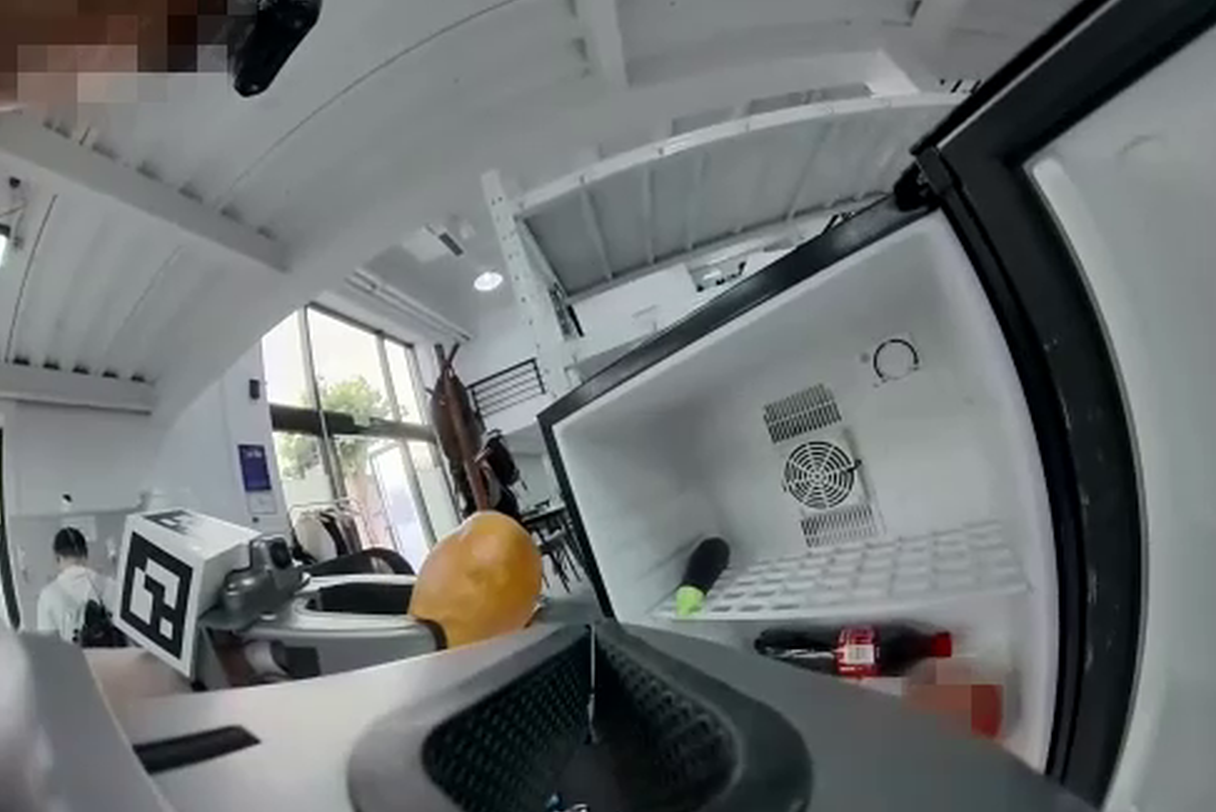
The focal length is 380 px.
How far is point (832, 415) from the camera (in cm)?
38.1
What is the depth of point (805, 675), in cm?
6.6
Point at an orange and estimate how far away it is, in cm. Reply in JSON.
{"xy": [478, 583], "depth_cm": 17.9}
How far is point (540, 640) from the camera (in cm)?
9.6
